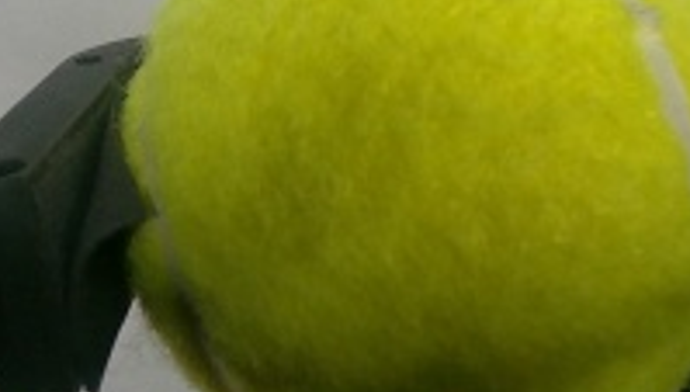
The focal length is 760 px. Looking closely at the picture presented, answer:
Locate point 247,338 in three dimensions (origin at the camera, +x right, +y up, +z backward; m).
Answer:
(-0.007, -0.011, -0.060)

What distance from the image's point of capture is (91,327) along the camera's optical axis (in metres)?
0.07

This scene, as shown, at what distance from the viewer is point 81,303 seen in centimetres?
7.2

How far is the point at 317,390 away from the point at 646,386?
0.03 m

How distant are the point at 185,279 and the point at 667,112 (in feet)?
0.13

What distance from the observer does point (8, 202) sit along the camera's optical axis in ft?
0.22

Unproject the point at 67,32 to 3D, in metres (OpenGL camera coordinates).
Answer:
(-0.057, 0.034, -0.156)

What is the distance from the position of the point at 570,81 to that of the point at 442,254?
0.050 feet

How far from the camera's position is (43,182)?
6.8 centimetres

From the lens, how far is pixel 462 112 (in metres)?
0.05

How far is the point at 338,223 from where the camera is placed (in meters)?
0.05

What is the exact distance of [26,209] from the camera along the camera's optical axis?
67 millimetres

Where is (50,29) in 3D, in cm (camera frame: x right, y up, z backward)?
(-6.0, 3.4, -15.5)

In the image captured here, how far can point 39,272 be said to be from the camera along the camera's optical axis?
0.226ft

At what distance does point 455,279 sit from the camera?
54 millimetres

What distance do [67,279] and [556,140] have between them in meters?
0.05

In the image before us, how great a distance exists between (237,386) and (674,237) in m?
0.04
